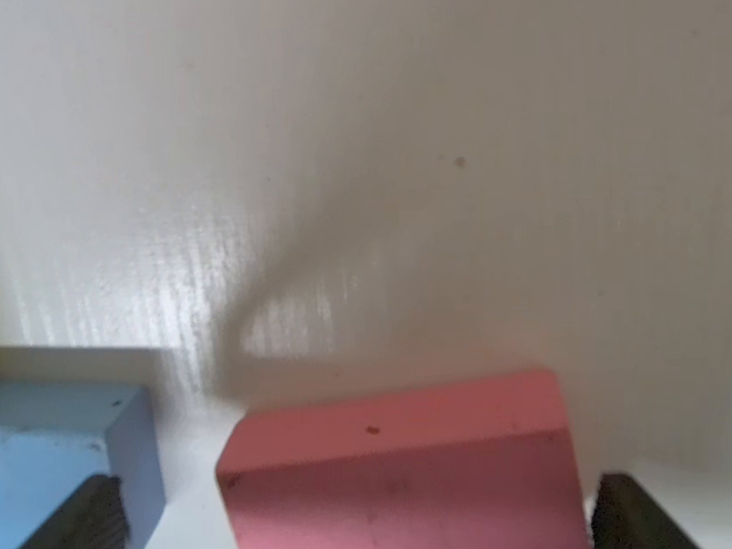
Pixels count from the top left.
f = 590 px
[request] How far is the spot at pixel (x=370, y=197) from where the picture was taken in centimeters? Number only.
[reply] 10.1
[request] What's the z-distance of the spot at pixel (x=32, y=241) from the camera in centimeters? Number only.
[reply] 11.0
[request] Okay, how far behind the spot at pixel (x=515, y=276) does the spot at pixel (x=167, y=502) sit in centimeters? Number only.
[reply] 2.4
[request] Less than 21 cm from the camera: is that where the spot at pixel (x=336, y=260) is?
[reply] Yep.
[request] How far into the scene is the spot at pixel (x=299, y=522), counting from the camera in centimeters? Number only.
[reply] 10.4
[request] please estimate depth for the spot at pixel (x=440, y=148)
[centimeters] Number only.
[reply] 9.7
